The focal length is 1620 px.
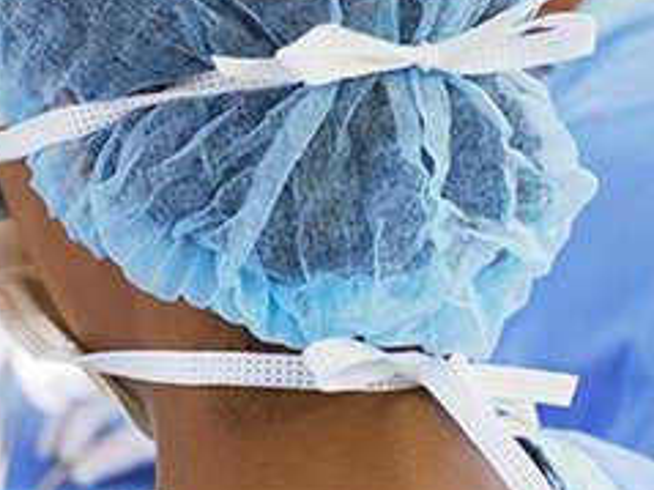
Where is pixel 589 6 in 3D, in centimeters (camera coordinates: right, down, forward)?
(21, -19, 136)

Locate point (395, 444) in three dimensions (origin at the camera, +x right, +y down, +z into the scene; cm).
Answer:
(3, 9, 79)

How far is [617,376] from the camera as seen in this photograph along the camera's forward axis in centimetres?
121

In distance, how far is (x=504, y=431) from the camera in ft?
2.57

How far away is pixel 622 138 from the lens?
1237mm

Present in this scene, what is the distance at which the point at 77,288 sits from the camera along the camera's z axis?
32.9 inches

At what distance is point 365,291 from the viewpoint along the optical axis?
0.75m

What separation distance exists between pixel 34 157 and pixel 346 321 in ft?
0.56

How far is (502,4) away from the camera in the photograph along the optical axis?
0.80 m

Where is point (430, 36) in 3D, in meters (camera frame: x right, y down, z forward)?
(0.05, -0.09, 0.76)

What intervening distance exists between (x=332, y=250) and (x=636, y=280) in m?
0.50

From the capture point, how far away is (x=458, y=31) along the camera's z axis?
0.76 meters

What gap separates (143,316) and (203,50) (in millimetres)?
152

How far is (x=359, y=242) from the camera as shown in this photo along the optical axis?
0.74m

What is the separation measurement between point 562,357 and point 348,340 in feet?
1.67

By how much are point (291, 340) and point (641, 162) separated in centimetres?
52

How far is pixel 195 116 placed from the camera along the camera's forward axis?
75 cm

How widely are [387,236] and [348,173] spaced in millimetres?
33
